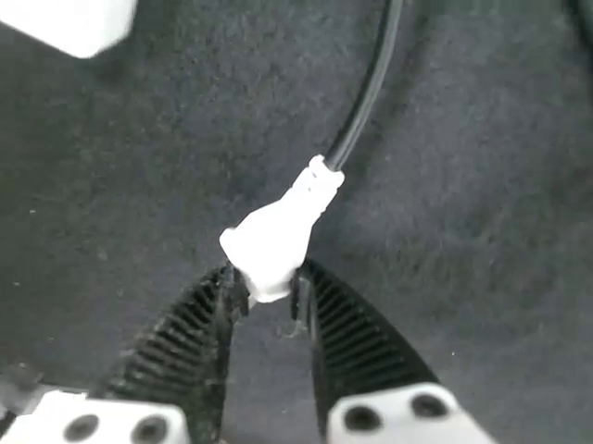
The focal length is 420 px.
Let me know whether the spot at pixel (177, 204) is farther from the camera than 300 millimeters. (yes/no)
no

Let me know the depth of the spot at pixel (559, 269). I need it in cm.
~12.6 centimeters

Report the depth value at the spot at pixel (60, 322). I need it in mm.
~167 millimeters

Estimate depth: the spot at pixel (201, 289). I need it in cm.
~11.2 centimeters

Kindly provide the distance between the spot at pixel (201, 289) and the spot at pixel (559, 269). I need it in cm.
~10.5 centimeters

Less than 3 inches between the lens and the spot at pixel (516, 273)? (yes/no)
no

